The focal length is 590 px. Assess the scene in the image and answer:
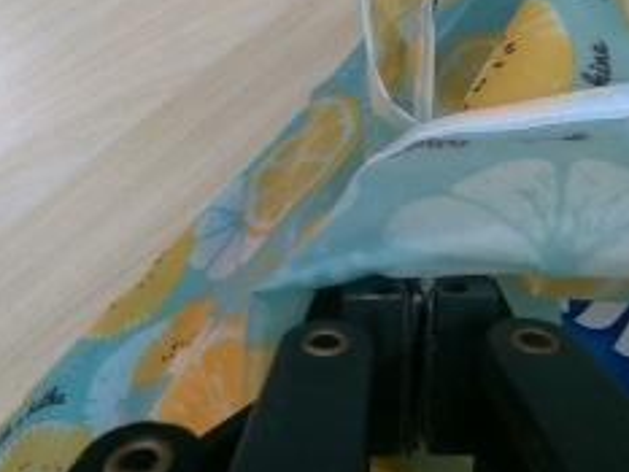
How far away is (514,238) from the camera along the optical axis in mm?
90

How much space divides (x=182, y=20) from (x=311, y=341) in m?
0.207

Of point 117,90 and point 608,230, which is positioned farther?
point 117,90

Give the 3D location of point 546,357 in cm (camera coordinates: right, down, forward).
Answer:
(2.7, 1.4, 6.7)

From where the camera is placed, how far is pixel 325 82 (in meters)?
0.222

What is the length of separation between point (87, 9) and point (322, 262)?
21.0 centimetres

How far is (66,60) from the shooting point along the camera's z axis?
238mm

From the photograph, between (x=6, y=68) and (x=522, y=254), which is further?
(x=6, y=68)

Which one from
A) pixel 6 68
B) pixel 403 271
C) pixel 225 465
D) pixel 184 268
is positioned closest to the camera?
pixel 225 465

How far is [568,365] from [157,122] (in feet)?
0.631

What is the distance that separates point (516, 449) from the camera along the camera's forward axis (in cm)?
6.5

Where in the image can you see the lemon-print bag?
[584,192]

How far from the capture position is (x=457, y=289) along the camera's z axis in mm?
83

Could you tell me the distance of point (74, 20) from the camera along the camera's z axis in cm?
24.6

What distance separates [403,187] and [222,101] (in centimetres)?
14.8

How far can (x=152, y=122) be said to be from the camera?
0.226m

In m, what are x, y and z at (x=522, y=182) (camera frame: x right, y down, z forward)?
(0.035, -0.009, 0.095)

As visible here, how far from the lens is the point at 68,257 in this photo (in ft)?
0.673
